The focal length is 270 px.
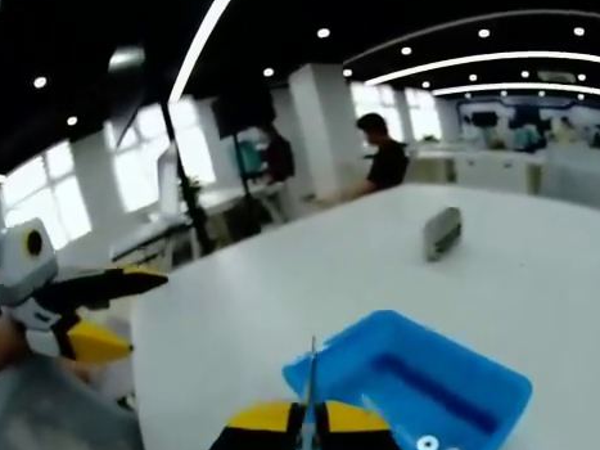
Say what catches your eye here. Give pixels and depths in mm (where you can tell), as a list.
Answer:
- table [558,287]
- tweezers [311,391]
- blue container [386,358]: 245 mm

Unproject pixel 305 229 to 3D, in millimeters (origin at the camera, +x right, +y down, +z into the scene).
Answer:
(15, 13, 781)

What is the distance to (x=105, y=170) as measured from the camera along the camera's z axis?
9.833 feet

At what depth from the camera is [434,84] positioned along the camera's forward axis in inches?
198.22

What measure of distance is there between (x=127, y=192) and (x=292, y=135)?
2.723 m

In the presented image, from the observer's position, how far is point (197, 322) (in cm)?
40.7

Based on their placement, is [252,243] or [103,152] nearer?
[252,243]

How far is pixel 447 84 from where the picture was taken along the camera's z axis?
16.078 feet

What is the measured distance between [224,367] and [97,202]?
150.15 inches

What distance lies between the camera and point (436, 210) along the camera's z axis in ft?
2.360

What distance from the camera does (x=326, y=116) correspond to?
144.56 inches

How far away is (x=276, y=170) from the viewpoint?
8.160 ft

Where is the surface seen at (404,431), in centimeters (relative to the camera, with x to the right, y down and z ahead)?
(8.5, 16.2, 16.0)

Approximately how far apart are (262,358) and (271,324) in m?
0.068

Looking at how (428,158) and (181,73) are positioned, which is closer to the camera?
(181,73)

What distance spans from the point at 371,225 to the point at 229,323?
0.456 m

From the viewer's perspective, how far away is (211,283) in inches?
21.78

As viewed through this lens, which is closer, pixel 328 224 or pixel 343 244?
pixel 343 244
